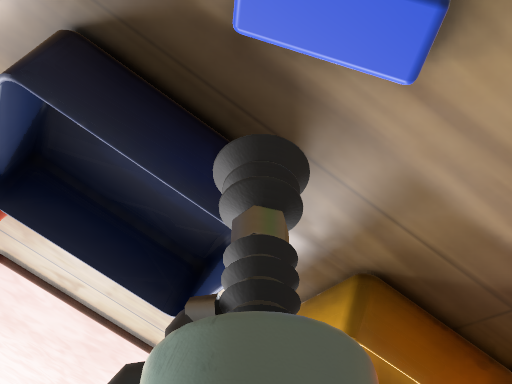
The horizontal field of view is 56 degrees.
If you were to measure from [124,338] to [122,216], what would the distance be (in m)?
0.20

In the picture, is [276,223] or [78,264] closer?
[276,223]

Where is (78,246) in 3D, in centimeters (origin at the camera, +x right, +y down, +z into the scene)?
(-10.9, 3.4, 29.8)

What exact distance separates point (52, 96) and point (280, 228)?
0.467 feet

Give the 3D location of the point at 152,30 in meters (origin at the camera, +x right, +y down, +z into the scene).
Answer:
(-0.046, -0.071, 0.214)

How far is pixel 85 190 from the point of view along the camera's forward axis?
0.32 meters

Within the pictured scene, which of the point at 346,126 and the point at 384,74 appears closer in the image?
the point at 384,74

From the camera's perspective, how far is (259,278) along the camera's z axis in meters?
0.09

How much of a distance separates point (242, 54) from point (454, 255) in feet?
0.47

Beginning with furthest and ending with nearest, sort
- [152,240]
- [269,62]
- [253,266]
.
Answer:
[152,240], [269,62], [253,266]

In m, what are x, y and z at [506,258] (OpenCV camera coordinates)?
(0.120, 0.032, 0.232)

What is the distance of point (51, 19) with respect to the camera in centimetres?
23.0

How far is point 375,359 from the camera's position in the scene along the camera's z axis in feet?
1.11

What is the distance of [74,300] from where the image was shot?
46.5cm

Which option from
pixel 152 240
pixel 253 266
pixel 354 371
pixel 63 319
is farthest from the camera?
pixel 63 319

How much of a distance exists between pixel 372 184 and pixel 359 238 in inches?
1.63

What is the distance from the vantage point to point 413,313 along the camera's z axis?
0.27 m

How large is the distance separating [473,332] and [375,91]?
0.17 metres

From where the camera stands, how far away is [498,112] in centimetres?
18.3

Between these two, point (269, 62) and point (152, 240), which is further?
point (152, 240)

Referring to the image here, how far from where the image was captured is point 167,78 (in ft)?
0.75

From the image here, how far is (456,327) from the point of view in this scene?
0.28 m

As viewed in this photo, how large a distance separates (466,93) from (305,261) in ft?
0.47
